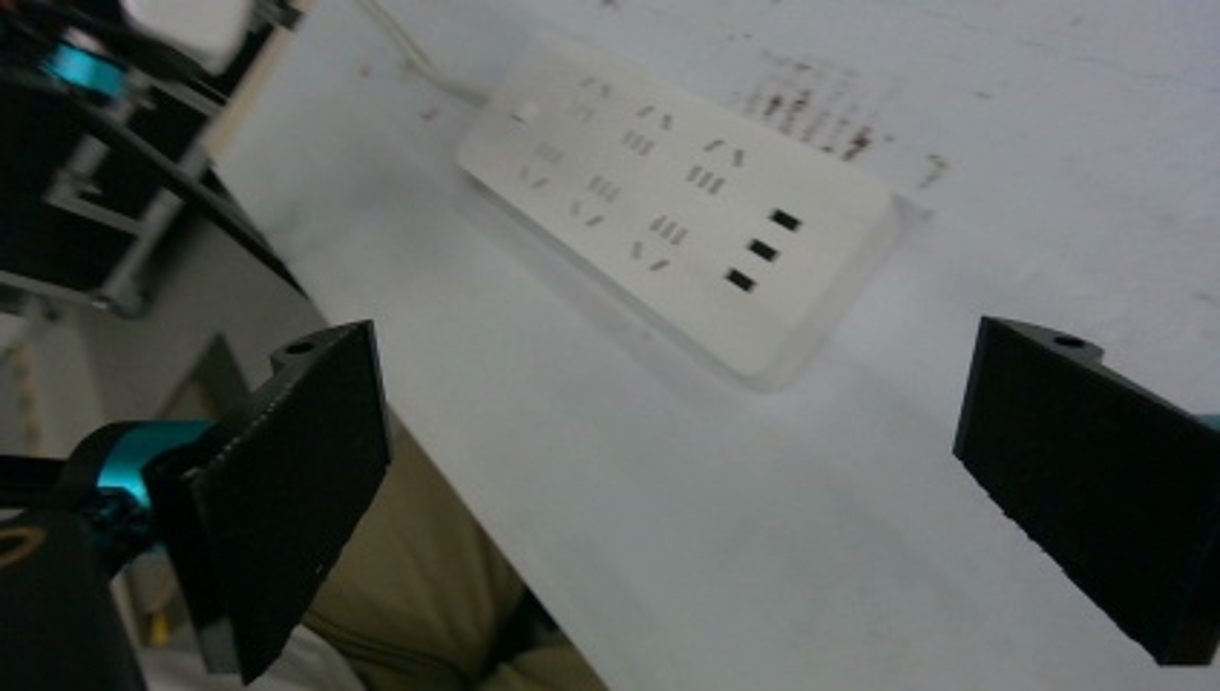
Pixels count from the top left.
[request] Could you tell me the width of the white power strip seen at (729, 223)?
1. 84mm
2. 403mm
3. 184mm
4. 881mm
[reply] 1
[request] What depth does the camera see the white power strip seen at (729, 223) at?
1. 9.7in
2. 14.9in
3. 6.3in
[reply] 1
